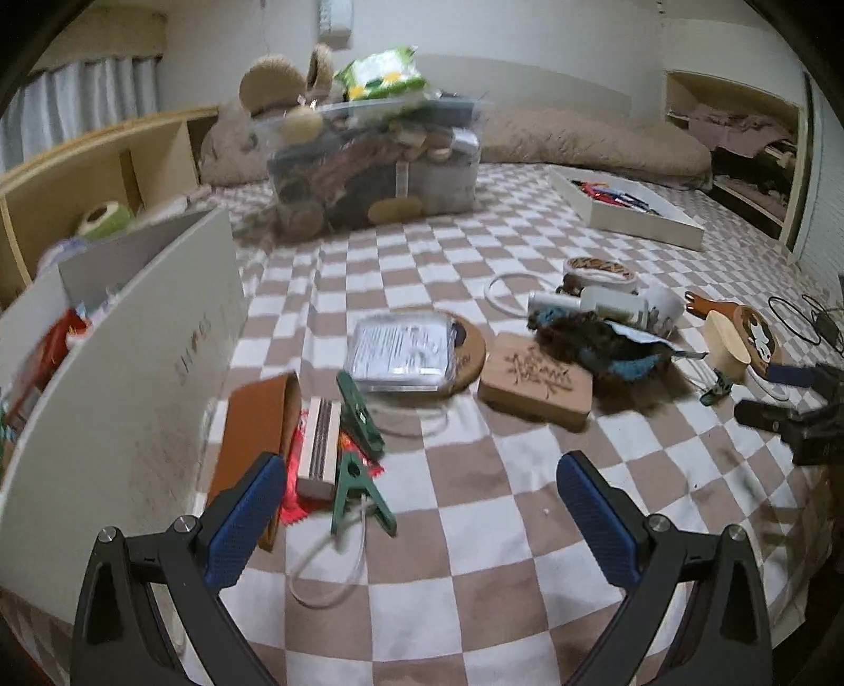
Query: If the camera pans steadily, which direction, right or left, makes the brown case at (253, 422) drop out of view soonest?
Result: right
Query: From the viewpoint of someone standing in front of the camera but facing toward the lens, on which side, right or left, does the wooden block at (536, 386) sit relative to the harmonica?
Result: left
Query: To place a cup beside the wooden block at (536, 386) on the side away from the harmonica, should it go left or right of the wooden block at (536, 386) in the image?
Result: right
